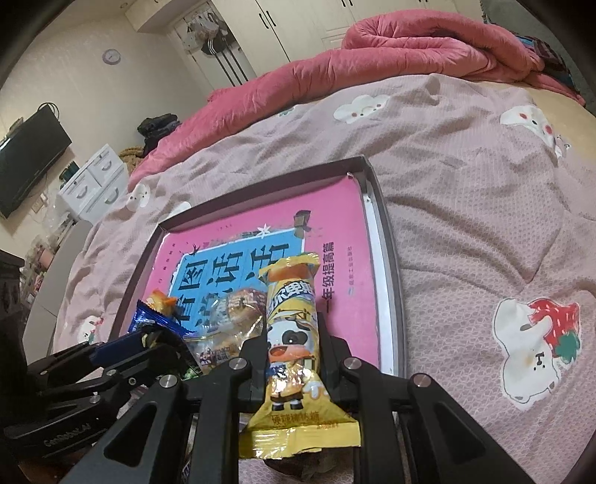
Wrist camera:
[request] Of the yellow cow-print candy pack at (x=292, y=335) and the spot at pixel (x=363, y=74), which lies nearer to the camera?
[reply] yellow cow-print candy pack at (x=292, y=335)
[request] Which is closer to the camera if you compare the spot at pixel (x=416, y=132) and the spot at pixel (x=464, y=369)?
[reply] spot at pixel (x=464, y=369)
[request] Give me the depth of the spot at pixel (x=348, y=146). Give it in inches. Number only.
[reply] 9.5
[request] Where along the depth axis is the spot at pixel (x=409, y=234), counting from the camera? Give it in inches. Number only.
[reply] 6.4
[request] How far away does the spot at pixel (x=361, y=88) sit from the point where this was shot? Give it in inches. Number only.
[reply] 12.6
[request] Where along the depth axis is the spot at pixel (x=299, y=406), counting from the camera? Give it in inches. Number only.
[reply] 2.5
